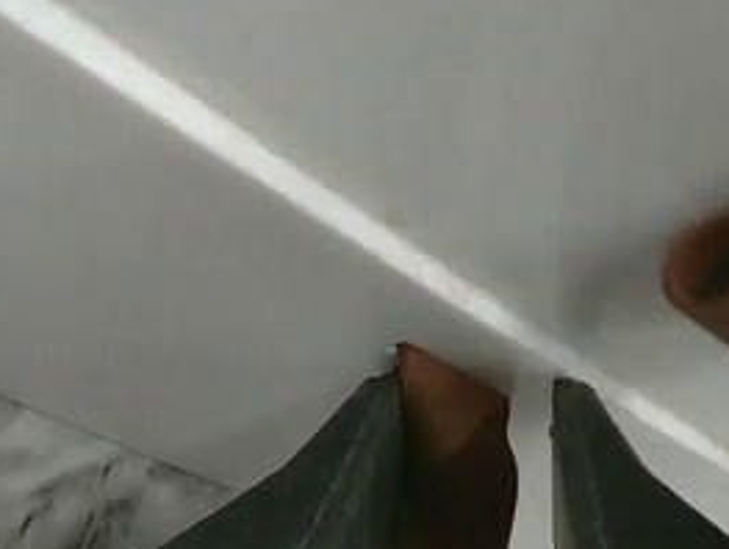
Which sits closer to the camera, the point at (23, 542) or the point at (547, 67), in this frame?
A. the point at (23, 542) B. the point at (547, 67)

B

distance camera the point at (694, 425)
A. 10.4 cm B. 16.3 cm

B

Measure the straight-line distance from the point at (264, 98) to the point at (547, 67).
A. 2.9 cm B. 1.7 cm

A

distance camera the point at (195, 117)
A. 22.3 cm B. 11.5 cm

B

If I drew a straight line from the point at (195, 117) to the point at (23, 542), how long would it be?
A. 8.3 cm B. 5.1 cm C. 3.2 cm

A

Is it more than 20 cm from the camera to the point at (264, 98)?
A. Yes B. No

B

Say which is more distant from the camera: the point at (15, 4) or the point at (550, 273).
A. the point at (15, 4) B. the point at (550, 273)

B

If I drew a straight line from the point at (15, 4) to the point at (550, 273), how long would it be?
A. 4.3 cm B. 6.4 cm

B

